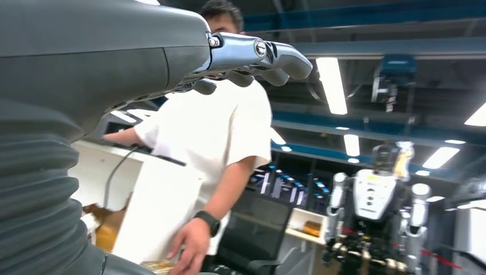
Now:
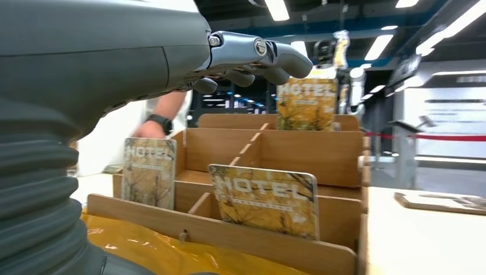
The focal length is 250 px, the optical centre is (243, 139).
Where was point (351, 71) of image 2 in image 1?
[414, 186]
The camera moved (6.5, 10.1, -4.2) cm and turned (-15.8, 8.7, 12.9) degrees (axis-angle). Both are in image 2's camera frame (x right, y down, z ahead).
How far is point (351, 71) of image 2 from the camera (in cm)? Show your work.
In image 1: (414, 186)
Lens distortion: small
With the camera's turn undone = (414, 186) rotated by (15.8, -8.7, -12.9) degrees = (362, 84)
Parallax in y = 84 − 71 = 13 px
Pixels from centre = 84 − 139 = -55 px
Depth = (focal length × move down − pixels from centre × move ahead) ÷ parallax = (250 × 10.1 − (-55) × (-4.2)) ÷ 13 = (2525 − 231) ÷ 13 = 2294 ÷ 13 = 176.5 cm
